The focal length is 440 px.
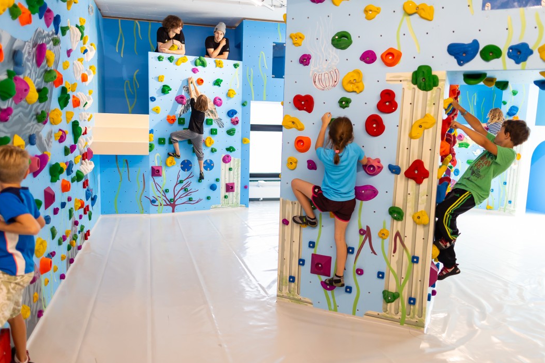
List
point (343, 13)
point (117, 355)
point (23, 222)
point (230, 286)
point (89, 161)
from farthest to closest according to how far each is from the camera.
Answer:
point (89, 161)
point (230, 286)
point (343, 13)
point (117, 355)
point (23, 222)

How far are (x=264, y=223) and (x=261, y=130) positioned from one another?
2171 millimetres

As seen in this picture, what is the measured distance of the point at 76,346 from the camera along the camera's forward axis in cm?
257

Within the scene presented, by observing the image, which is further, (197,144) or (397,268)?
(197,144)

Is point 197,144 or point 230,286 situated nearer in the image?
point 230,286

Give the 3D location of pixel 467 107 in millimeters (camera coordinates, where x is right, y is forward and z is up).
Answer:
(3219, 7320, 1228)

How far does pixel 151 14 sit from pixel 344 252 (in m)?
4.91

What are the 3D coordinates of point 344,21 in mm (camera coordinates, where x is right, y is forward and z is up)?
(480, 2962, 1070)

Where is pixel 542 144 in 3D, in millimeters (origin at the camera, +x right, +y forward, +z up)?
(4290, 7047, 584)

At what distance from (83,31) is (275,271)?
3.08 m

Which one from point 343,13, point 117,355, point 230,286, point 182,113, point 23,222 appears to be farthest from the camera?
point 182,113

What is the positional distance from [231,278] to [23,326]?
1.81 metres

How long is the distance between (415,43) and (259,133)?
4.82 metres

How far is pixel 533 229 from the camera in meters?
5.84

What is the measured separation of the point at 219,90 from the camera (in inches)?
248

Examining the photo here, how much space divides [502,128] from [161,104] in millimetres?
4318

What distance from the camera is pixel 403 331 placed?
9.58ft

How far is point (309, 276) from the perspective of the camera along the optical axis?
323 cm

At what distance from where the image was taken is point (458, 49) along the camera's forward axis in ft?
8.79

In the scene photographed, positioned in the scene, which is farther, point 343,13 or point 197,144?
point 197,144

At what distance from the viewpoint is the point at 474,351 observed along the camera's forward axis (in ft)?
8.80

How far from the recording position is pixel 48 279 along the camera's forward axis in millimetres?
3078

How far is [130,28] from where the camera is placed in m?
6.51
